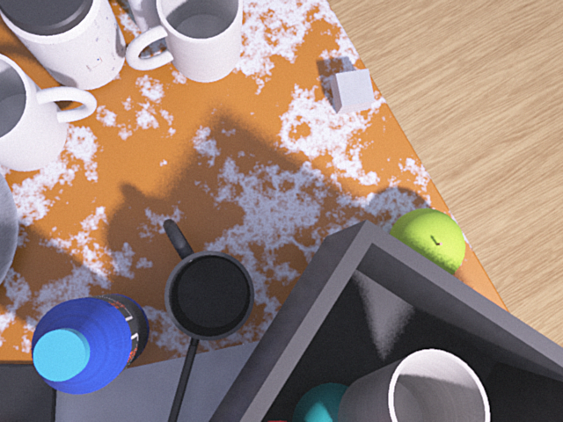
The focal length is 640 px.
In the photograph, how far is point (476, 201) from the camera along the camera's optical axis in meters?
1.522

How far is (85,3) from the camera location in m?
0.440

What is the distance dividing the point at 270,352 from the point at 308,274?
0.094 m

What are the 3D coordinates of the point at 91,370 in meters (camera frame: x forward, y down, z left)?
(0.407, 0.102, 0.121)

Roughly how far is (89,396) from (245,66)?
0.321m

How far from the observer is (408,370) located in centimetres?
48.5

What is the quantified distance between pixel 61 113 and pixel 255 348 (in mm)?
259

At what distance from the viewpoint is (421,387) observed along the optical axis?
1.631 ft

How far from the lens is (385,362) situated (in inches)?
22.20

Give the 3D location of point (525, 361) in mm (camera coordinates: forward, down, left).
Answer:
(477, 113, -183)

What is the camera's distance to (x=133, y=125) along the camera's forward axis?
1.871 feet

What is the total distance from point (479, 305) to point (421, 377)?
107 millimetres

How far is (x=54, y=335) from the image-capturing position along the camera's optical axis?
0.380 metres

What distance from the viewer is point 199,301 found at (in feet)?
1.822

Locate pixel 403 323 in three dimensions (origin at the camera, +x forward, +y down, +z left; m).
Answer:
(0.569, 0.100, -0.109)

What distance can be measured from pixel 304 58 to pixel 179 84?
0.118 metres

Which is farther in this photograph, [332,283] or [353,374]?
[353,374]

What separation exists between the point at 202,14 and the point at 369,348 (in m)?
0.336

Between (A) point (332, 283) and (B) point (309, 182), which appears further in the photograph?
(B) point (309, 182)

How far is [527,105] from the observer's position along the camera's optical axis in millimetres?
1558
